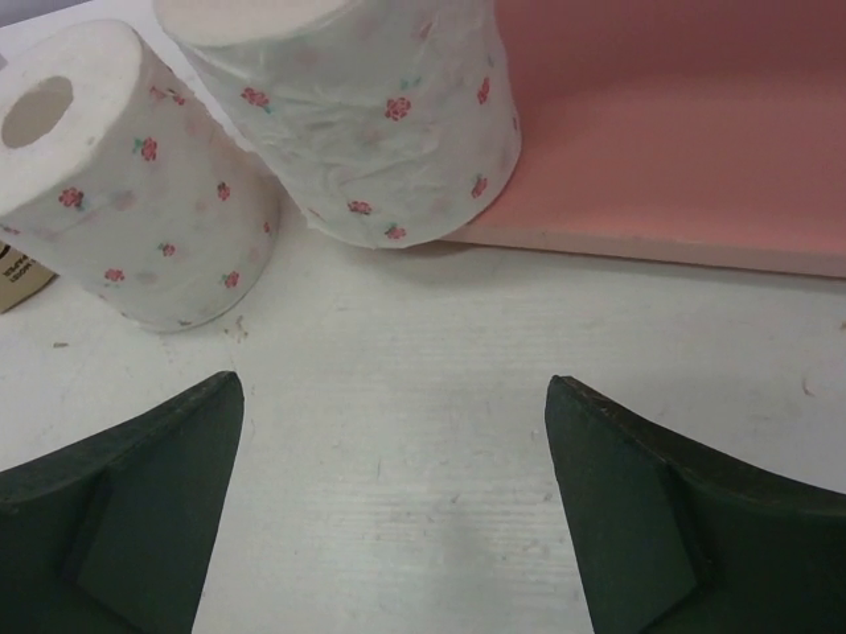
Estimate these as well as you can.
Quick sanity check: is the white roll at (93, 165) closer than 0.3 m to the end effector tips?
yes
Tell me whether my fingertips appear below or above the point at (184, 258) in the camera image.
below
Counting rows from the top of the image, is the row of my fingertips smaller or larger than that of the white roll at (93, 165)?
larger
